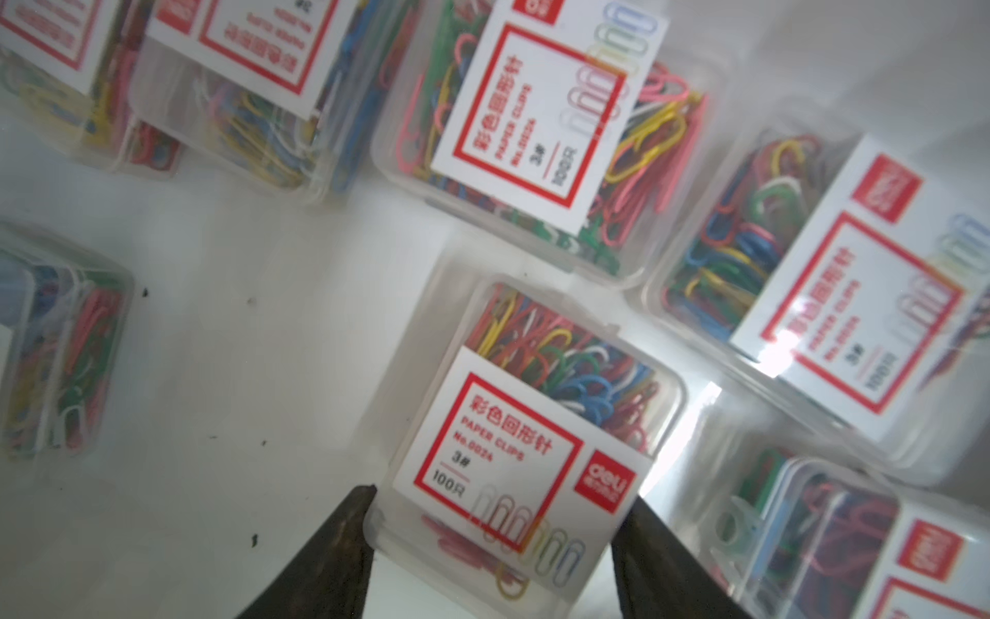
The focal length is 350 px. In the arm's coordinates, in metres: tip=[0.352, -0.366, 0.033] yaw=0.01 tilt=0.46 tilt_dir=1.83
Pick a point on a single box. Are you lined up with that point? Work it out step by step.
Single box: pixel (535, 428)
Spot straight below the gripper: (491, 505)
Offset right in the picture ≈ 0.011 m
Offset up in the picture ≈ 0.026 m
Picture right, in the arm's axes = (cos(yaw), sin(yaw)) = (cos(0.01), sin(0.01)) = (1.000, 0.010)
Picture up, in the arm's axes = (-sin(yaw), cos(yaw)) = (-0.010, 1.000)
Move = offset right × picture right + offset up × picture up = 0.011 × (1.000, 0.010) + 0.026 × (-0.010, 1.000) = (0.011, 0.026) m
New position = tip + move = (0.352, -0.366) + (0.011, 0.026) = (0.363, -0.340) m
Length of the move = √(0.011² + 0.026²) = 0.028 m
Lined up (within 0.02 m)? 0.028 ≥ 0.02, so no
